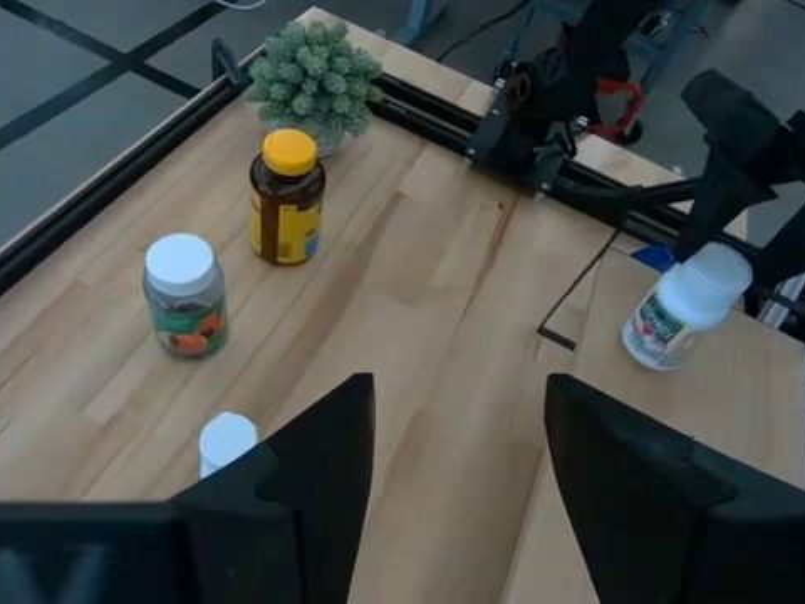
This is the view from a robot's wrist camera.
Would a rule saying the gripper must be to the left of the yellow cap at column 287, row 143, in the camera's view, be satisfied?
No
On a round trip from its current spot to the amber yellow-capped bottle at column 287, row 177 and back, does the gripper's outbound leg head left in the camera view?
Yes
